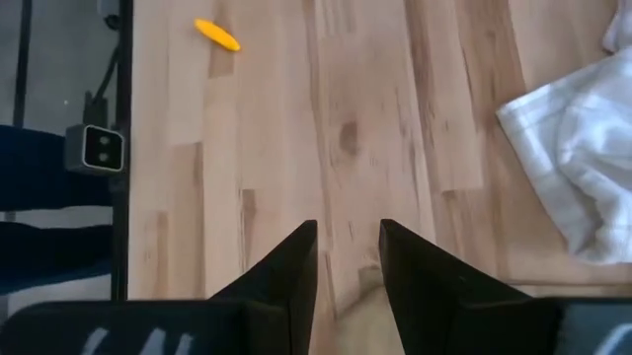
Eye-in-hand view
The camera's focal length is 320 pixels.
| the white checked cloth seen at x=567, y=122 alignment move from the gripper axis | 7 inches right / 0 inches up |
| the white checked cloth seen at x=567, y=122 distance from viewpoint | 9 inches |
